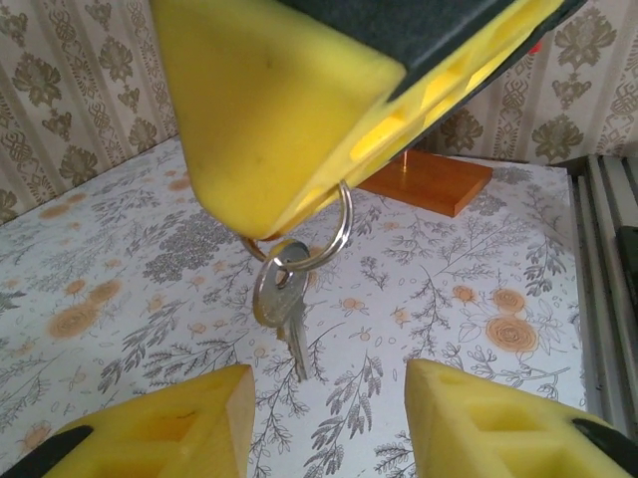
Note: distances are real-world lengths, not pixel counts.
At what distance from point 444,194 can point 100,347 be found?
40.9cm

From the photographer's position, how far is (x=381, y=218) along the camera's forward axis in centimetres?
48.0

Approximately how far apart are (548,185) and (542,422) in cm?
53.3

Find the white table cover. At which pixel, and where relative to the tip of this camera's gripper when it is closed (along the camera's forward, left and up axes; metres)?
(478, 280), offset (0.281, -0.150, -0.005)

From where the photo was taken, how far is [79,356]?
1.099 ft

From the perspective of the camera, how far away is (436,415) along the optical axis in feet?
0.223

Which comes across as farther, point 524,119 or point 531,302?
point 524,119

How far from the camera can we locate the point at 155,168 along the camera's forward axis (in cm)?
66.4

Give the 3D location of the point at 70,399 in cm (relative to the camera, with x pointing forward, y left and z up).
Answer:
(30.0, 19.7, -12.5)

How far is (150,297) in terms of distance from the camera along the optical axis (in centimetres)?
39.2

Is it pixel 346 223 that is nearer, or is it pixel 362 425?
pixel 346 223

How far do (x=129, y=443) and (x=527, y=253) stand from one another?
422mm

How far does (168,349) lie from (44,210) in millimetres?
387

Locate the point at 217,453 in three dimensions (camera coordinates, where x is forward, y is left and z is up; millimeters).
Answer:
(66, 18, -37)

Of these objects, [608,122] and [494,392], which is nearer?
[494,392]

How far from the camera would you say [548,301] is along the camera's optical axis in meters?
0.346

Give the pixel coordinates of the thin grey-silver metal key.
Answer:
(280, 294)

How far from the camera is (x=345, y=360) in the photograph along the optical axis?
311 millimetres

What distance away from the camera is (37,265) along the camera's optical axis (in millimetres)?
452
